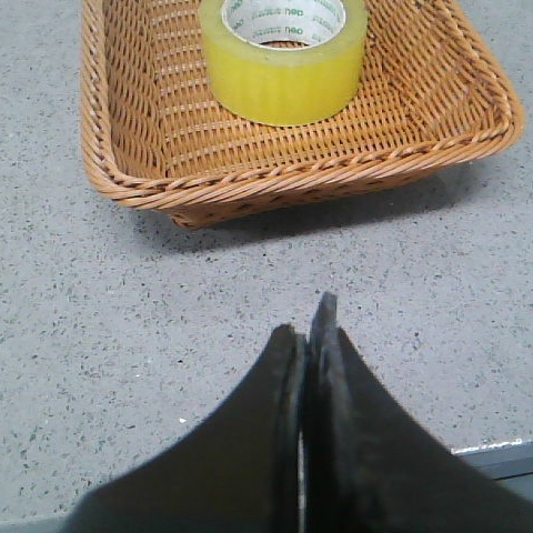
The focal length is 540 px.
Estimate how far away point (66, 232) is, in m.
0.333
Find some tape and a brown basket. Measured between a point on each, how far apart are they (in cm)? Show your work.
Tape: at (272, 86), depth: about 34.2 cm
Brown basket: at (435, 106), depth: about 36.6 cm
Gap across the image: about 10.8 cm
Depth gap = 36.6 - 34.2 = 2.4 cm
Straight-line distance = sqrt(gap across the image^2 + depth gap^2) = sqrt(10.8^2 + 2.4^2) = 11.1 cm
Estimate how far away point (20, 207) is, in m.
0.343
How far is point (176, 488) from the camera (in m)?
0.060
